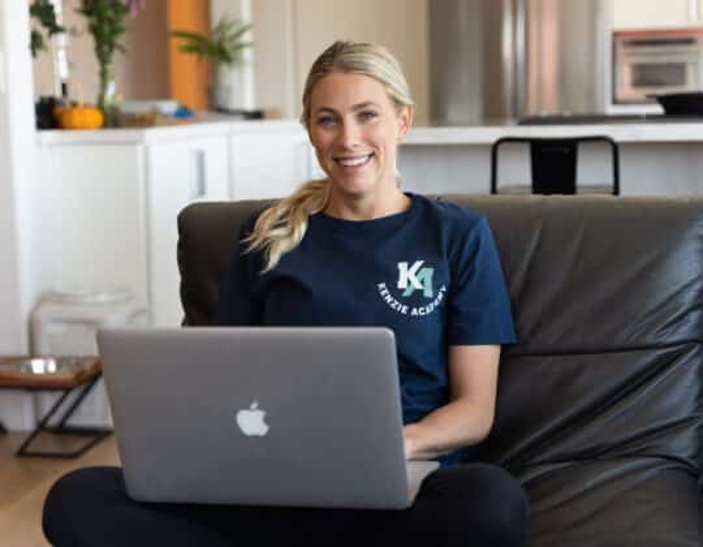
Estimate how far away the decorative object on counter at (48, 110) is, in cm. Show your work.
Opposite edges: (47, 95), (47, 129)
Physical span: about 12.2 cm
Span in pixels = 129 - 95 = 34 px
Focal length: about 1330 px
Distance from the camera = focal length * physical span / span in pixels = 1330 * 12.2 / 34 = 477.2 cm
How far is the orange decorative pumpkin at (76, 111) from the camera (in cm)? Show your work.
Opposite edges: (54, 113), (103, 113)
Physical span: about 17.4 cm
Span in pixels = 103 - 54 = 49 px
Distance from the camera = focal length * physical span / span in pixels = 1330 * 17.4 / 49 = 472.3 cm
